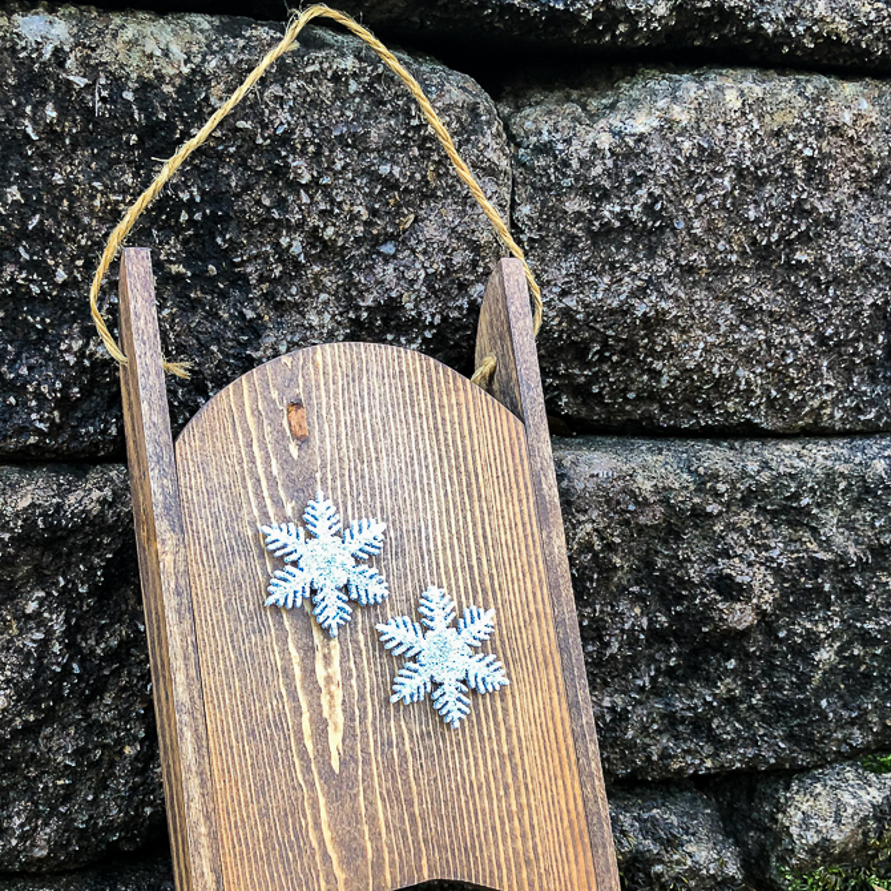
The distance of the jute string at pixel (234,101) from the glitter snowflake ornament at pixel (326,564) is about 17.2 centimetres.
The width of the glitter snowflake ornament at pixel (326,564) is 4.5 centimetres.
The width of the jute string at pixel (234,101) is 15.2 centimetres.
